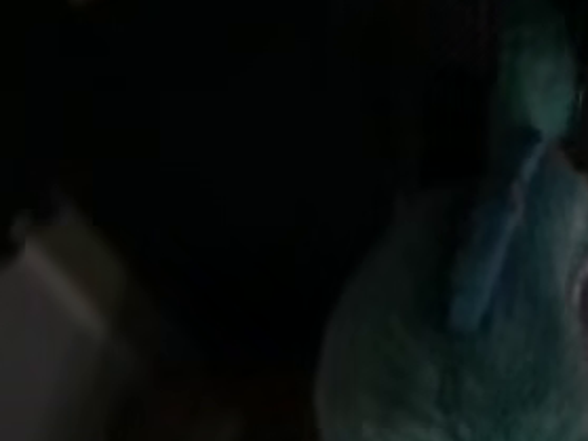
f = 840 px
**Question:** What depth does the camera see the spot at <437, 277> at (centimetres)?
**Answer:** roughly 6.8 centimeters

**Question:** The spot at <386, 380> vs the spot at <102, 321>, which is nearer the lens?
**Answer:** the spot at <386, 380>

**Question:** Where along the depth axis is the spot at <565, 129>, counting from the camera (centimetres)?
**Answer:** roughly 7.0 centimeters

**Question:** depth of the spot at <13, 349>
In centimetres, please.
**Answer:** roughly 86.0 centimeters

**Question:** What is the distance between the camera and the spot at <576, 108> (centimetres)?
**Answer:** roughly 7.0 centimeters

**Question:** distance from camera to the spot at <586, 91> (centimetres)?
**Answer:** roughly 7.0 centimeters

